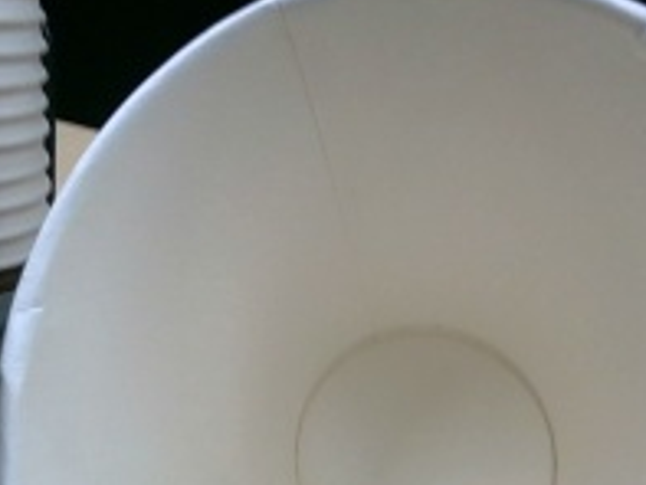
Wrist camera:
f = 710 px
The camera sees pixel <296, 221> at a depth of 4 inches.
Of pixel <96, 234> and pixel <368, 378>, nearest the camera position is pixel <96, 234>.
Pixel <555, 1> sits 3 inches from the camera.
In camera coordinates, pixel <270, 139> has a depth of 4 inches.
